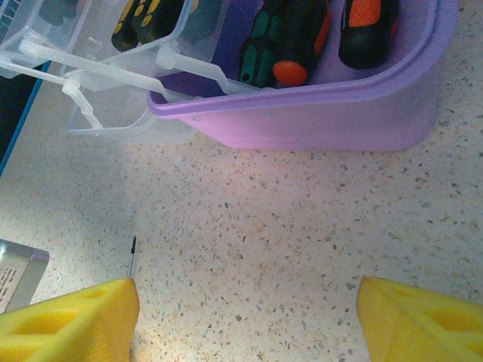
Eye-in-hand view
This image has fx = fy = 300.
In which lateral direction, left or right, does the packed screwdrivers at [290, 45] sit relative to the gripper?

right

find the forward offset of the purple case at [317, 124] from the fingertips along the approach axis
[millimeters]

66

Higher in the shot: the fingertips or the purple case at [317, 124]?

the purple case at [317, 124]

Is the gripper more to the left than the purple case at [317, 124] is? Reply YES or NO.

YES

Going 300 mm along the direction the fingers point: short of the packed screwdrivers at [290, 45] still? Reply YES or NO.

NO

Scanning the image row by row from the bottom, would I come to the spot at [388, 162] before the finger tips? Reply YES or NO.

NO

